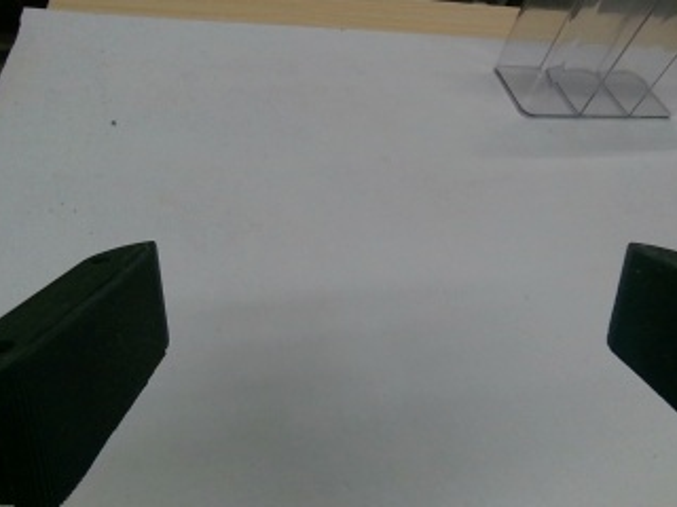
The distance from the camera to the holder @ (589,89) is 0.30 meters.
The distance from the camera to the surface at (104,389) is 0.07 meters.
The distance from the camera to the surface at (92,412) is 0.07 meters.
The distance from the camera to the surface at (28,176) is 0.22 meters.
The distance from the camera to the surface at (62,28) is 0.29 meters.
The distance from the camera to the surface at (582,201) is 0.26 meters.
